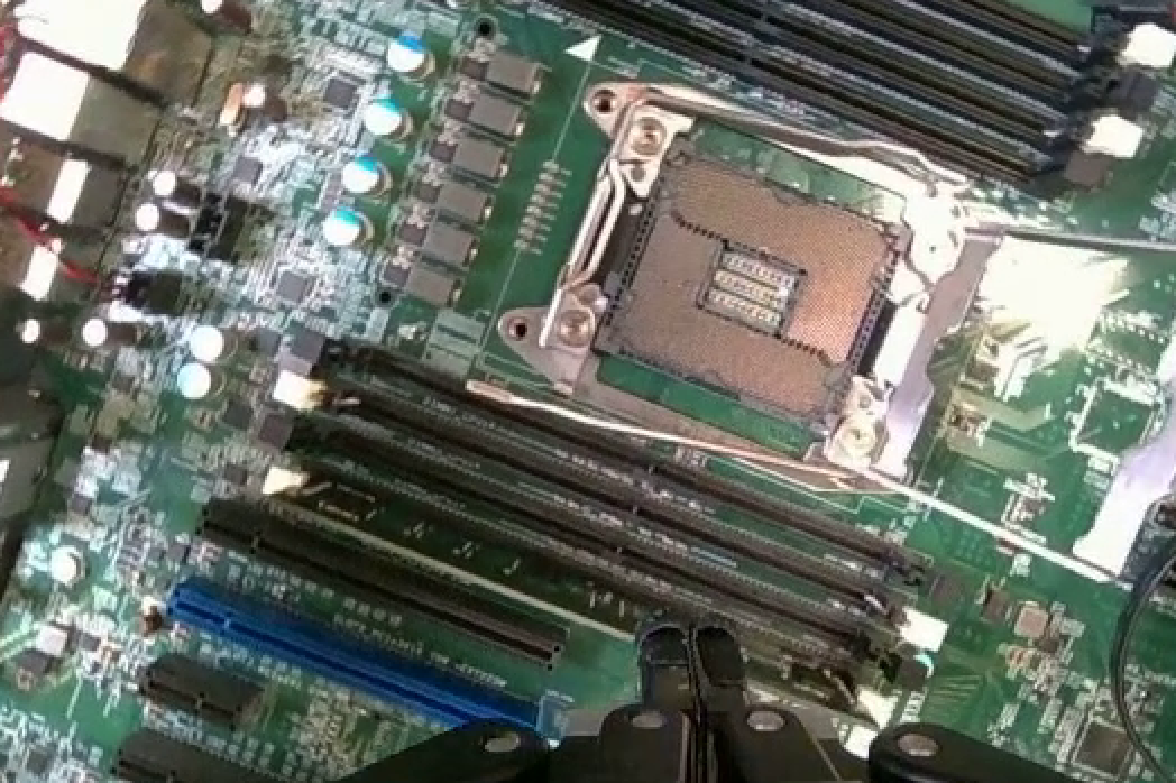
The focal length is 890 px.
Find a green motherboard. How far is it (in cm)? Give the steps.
Pixel: (1051, 391)
Edge pixels: (43, 356), (1063, 563)
Size in pixels = sqrt((1063 - 43)**2 + (563 - 356)**2) = 1041 px
Physical size ~ 22.7 cm
Depth = focal length * physical size / size in pixels = 890 * 22.7 / 1041 = 19.4 cm
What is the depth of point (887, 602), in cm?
19.7
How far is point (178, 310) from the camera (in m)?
0.209
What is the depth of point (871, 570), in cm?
20.8
